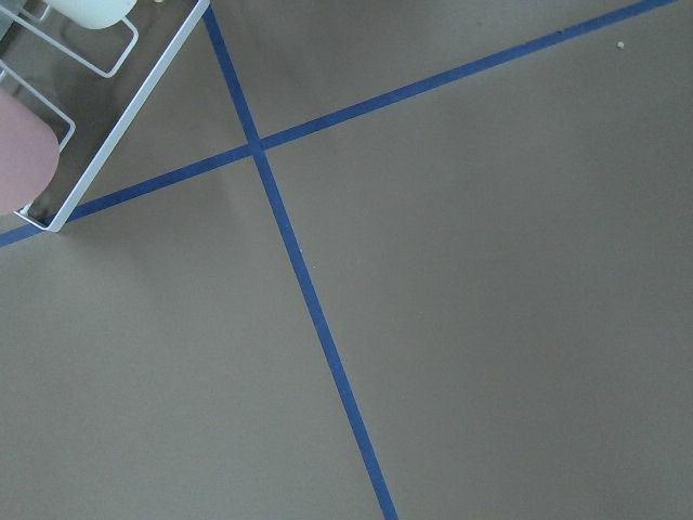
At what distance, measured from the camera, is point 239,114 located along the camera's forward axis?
40.3 cm

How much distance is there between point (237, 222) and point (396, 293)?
0.137m

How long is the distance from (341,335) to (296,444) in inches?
3.54

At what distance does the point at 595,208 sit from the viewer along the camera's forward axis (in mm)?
400

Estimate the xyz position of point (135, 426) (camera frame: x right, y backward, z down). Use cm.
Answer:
(-16.1, -38.5, 12.5)

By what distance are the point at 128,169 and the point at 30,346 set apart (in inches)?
6.14

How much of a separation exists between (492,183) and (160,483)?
0.346 metres

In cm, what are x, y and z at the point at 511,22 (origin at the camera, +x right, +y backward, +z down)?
(13.4, -41.0, -19.6)

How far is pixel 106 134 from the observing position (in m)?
0.398

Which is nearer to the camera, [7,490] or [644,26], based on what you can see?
[7,490]

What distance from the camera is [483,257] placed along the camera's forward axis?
1.302 ft

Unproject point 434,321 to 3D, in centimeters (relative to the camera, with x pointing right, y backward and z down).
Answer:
(6.8, -39.3, 4.5)

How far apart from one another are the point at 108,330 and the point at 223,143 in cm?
17.1

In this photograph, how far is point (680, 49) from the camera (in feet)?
1.346

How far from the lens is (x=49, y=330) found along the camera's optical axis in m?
0.389

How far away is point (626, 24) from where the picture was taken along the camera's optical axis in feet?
1.350

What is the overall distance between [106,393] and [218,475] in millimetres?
106

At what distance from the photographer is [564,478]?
0.385 m

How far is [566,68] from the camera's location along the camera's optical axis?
0.408 metres
